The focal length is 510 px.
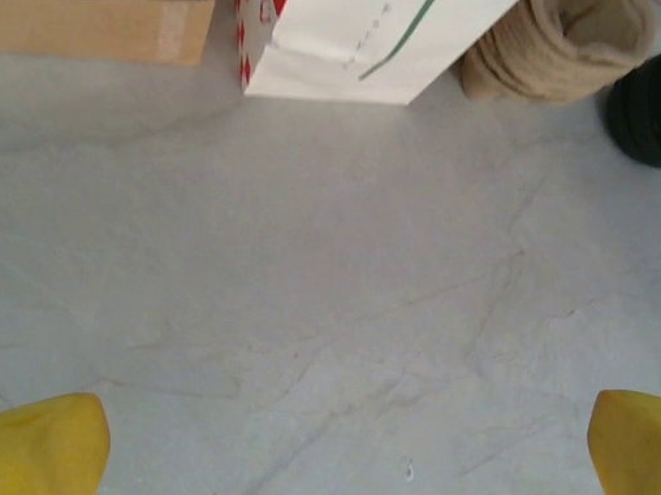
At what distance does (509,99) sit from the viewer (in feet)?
1.23

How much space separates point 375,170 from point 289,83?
74mm

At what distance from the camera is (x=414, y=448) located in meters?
0.28

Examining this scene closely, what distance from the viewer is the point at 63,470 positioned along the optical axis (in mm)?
83

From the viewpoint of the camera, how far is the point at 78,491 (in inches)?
3.45

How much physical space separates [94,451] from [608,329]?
0.35 m

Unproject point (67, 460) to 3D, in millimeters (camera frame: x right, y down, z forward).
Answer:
(-42, 34, 84)

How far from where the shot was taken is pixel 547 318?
0.34m

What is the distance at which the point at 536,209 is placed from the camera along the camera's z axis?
358 mm

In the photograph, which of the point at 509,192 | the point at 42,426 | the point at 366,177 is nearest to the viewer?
the point at 42,426

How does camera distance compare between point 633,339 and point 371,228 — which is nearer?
point 371,228

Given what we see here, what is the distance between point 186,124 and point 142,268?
83mm

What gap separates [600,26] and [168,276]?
309 mm

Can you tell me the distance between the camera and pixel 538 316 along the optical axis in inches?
13.21

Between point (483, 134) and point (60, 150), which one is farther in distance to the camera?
point (483, 134)

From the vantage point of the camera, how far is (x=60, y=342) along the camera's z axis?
233 millimetres

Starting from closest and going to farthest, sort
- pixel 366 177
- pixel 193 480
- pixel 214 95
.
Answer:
1. pixel 193 480
2. pixel 214 95
3. pixel 366 177

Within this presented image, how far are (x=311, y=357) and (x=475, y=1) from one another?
195mm

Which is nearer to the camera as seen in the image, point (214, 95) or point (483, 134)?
point (214, 95)

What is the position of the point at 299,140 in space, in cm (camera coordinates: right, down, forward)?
(-1.8, -6.3, 30.2)

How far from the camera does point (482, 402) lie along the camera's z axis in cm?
30.5

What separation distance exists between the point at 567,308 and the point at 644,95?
0.567 ft

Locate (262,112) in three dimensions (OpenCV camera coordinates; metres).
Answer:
(-0.040, -0.079, 0.297)
